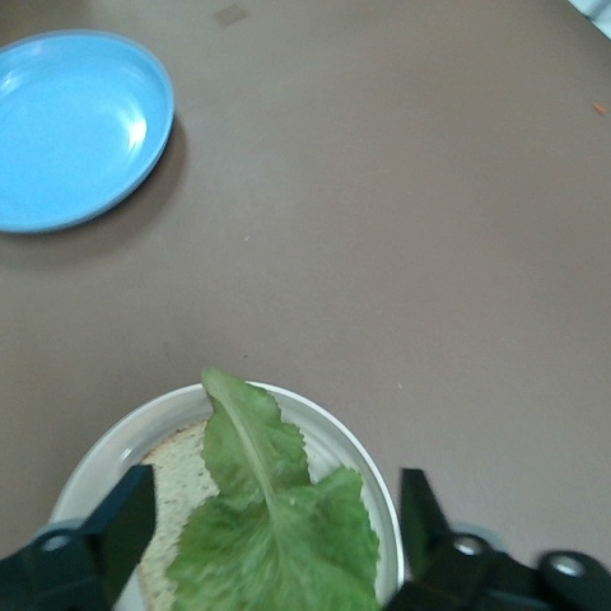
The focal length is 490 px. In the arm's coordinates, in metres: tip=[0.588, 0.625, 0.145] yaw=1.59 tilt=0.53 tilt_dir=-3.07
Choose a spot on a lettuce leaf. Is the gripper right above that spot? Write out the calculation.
Lettuce leaf: pixel (280, 541)
Where the gripper would land: (297, 498)
Offset right in the image: about -0.007 m
Offset up in the image: about -0.019 m
Image right, in the arm's axes = (cos(yaw), sin(yaw)) = (cos(1.59), sin(1.59)) = (-0.019, 1.000)
Image up, in the arm's axes = (-sin(yaw), cos(yaw)) = (-1.000, -0.019)
Move = offset right * image right + offset up * image up = -0.007 * (-0.019, 1.000) + (-0.019) * (-1.000, -0.019) = (0.019, -0.007) m
New position = tip + move = (0.588, 0.625) + (0.019, -0.007) = (0.607, 0.618) m
Distance to move = sqrt(0.019^2 + (-0.007)^2) = 0.02025 m
Lined up (within 0.02 m)? 0.02025 >= 0.02, so no
